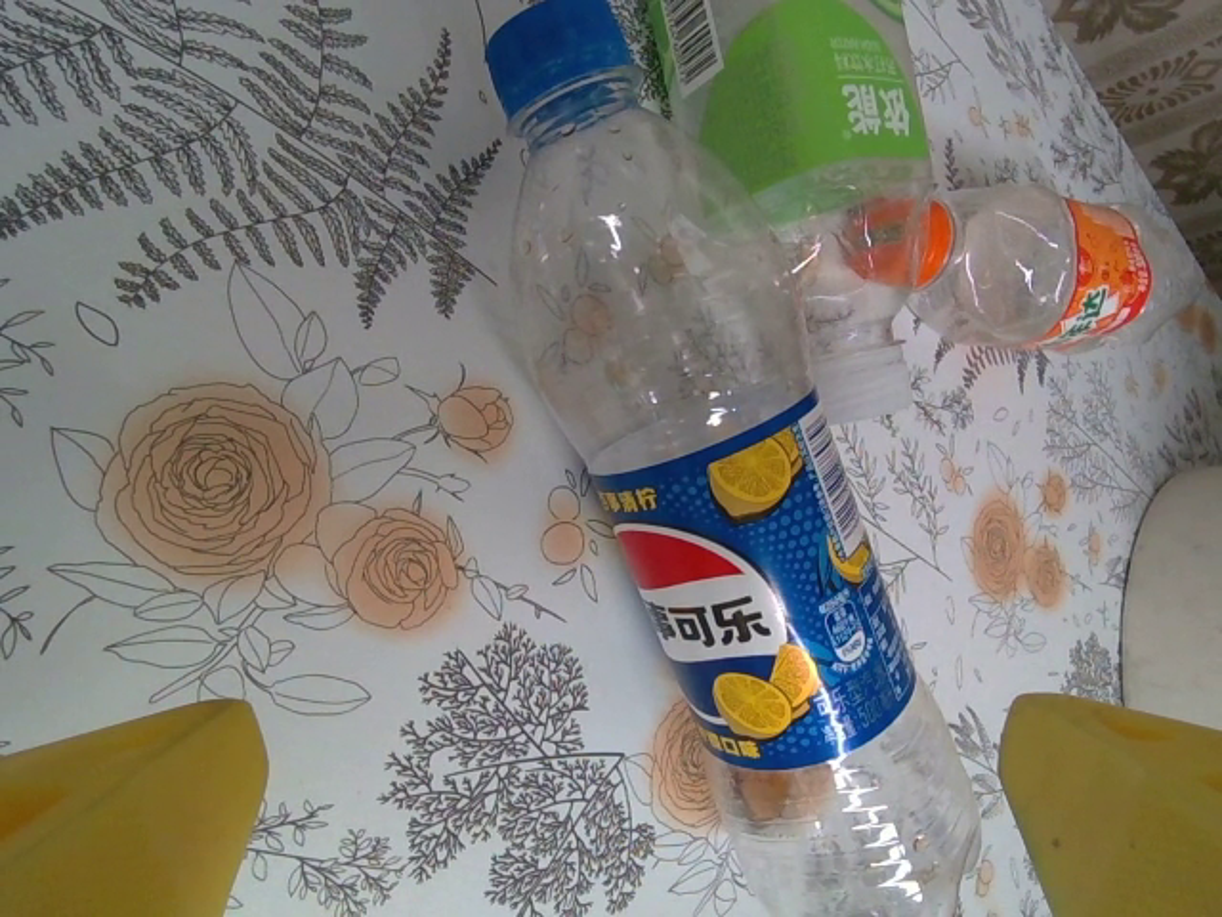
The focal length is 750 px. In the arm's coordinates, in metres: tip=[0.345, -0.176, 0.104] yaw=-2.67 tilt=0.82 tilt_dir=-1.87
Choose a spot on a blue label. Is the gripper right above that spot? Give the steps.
Blue label: pixel (736, 631)
Where the gripper would land: (390, 651)
Gap right in the picture ~ 0.058 m
Gap up in the picture ~ 0.004 m
Picture right, in the arm's axes = (cos(yaw), sin(yaw)) = (cos(-2.67), sin(-2.67)) = (-0.891, -0.454)
Picture up, in the arm's axes = (-sin(yaw), cos(yaw)) = (0.454, -0.891)
Move = gap right * picture right + gap up * picture up = 0.058 * (-0.891, -0.454) + 0.004 * (0.454, -0.891) = (-0.050, -0.030) m
New position = tip + move = (0.345, -0.176) + (-0.050, -0.030) = (0.295, -0.206) m
Length of the move = sqrt((-0.050)**2 + (-0.030)**2) = 0.058 m
Lined up (within 0.02 m)? 0.058 >= 0.02, so no
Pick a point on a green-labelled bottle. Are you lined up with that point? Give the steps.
Green-labelled bottle: pixel (812, 86)
Where the gripper would land: (390, 651)
Gap right in the picture ~ 0.083 m
Gap up in the picture ~ 0.135 m
Picture right, in the arm's axes = (cos(yaw), sin(yaw)) = (cos(-2.67), sin(-2.67)) = (-0.891, -0.454)
Picture up, in the arm's axes = (-sin(yaw), cos(yaw)) = (0.454, -0.891)
Move = gap right * picture right + gap up * picture up = 0.083 * (-0.891, -0.454) + 0.135 * (0.454, -0.891) = (-0.013, -0.158) m
New position = tip + move = (0.345, -0.176) + (-0.013, -0.158) = (0.332, -0.334) m
Length of the move = sqrt((-0.013)**2 + (-0.158)**2) = 0.159 m
Lined up (within 0.02 m)? 0.159 >= 0.02, so no
